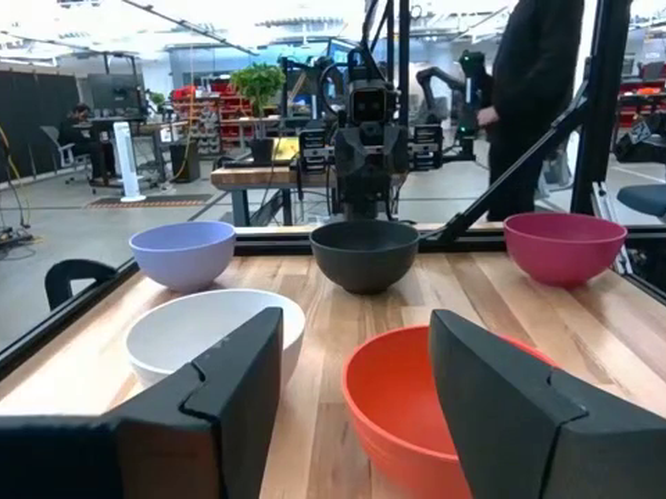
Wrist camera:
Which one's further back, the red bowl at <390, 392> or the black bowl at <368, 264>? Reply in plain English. Of the red bowl at <390, 392> and the black bowl at <368, 264>, the more distant from the viewpoint is the black bowl.
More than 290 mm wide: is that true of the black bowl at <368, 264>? no
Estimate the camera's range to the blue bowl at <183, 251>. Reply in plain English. The blue bowl at <183, 251> lies at roughly 592 mm from the camera.
